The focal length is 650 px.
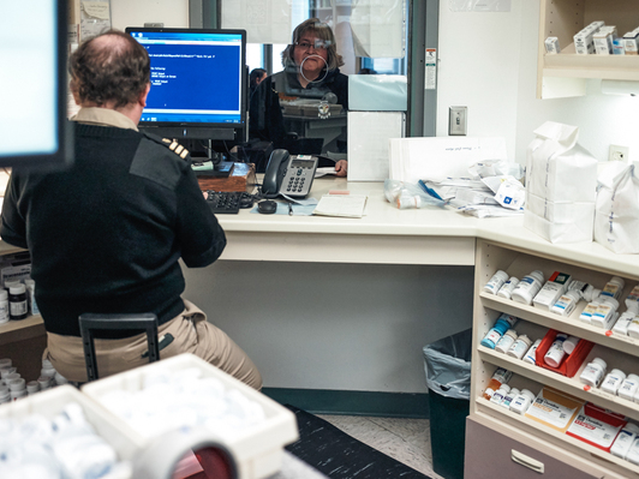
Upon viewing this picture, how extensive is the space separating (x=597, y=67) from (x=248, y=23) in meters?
1.29

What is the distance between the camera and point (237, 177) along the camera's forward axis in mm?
2139

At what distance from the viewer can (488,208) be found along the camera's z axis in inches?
77.7

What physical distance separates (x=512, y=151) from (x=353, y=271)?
2.51 feet

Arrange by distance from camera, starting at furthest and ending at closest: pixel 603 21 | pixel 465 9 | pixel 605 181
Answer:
pixel 465 9 → pixel 603 21 → pixel 605 181

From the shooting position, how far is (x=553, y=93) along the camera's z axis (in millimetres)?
1970

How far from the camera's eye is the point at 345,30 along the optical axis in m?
2.45

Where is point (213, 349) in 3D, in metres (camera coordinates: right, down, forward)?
(-0.29, 0.30, 1.76)

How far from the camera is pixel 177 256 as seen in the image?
1.60 metres

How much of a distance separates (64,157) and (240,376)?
1.29 metres

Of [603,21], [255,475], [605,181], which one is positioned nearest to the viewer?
[255,475]

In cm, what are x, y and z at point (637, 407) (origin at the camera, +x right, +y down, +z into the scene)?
(76, 40, 155)

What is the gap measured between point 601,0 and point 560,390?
1202 mm

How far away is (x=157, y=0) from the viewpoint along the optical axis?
2445mm

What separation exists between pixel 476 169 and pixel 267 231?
0.76 m

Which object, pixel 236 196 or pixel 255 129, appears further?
pixel 255 129

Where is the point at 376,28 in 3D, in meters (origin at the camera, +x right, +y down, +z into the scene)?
(0.22, -0.80, 2.45)

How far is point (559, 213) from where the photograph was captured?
1.65 meters

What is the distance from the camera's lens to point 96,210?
1407 millimetres

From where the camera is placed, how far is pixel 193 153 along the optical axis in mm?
2472

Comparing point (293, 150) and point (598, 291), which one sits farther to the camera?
point (293, 150)

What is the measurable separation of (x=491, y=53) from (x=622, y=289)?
3.54ft

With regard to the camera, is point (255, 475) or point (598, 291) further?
point (598, 291)
